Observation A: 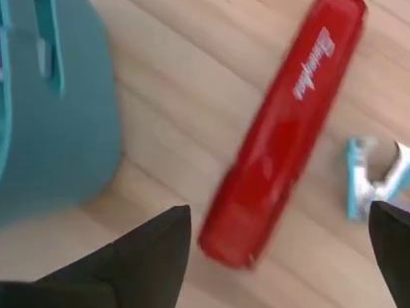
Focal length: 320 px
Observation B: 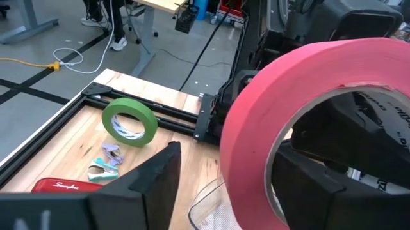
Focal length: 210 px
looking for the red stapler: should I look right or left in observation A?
Right
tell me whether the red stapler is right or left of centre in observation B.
Left
